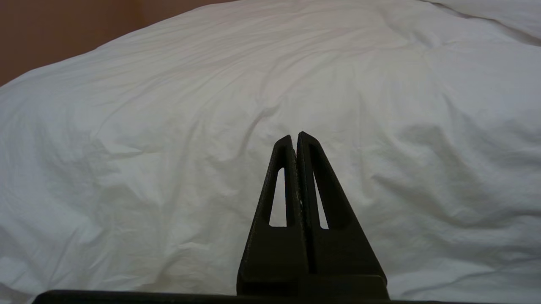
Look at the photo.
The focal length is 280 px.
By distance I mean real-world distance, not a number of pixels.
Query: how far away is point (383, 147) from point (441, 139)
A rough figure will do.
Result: The distance is about 8 centimetres.
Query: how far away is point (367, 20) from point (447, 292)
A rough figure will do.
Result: The distance is about 75 centimetres.
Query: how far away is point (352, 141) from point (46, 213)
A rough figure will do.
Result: The distance is about 54 centimetres.
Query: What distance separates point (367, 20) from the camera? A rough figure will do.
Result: The camera is 84 centimetres from point (367, 20).
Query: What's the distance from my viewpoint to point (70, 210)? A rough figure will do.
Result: 49 centimetres, roughly.
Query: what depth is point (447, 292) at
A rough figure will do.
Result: The camera is 48 centimetres from point (447, 292).
